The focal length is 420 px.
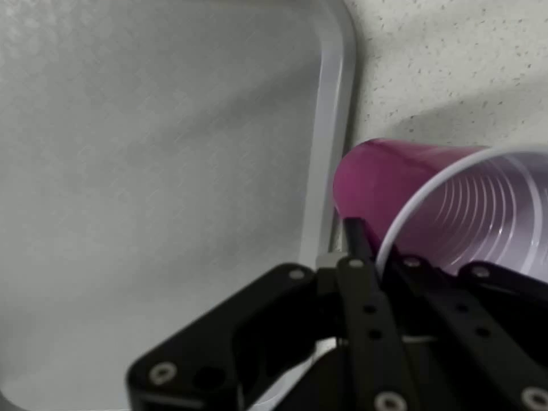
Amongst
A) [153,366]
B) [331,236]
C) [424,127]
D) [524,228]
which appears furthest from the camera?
[331,236]

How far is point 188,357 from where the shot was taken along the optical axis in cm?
8.9

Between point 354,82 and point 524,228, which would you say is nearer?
point 524,228

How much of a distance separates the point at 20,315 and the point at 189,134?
217 millimetres

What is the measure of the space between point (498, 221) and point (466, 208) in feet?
0.06

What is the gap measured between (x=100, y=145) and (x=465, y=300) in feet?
0.87

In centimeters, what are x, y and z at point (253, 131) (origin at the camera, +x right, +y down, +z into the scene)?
(-1.4, -5.3, 30.0)

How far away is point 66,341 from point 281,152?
253 mm

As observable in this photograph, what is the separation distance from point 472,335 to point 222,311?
57mm

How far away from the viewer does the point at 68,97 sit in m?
0.28

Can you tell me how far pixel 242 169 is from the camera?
312 mm

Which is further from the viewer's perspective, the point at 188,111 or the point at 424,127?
the point at 424,127

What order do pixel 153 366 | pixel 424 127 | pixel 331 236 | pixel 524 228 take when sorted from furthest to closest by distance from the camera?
pixel 331 236 > pixel 424 127 > pixel 524 228 > pixel 153 366

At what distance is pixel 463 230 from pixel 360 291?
0.394ft

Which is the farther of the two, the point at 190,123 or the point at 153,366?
the point at 190,123

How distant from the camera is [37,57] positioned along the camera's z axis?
0.881 feet

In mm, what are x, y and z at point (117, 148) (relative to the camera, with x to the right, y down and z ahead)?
(-111, -41, 298)

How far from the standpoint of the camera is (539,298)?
10.6 cm

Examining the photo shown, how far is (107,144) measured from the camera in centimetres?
29.6

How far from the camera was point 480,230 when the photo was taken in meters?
0.19

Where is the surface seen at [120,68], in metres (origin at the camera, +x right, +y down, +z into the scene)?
(-0.100, -0.090, 0.275)

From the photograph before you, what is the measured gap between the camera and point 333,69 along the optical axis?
27.5 centimetres

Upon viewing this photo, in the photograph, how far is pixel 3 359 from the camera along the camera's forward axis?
376mm
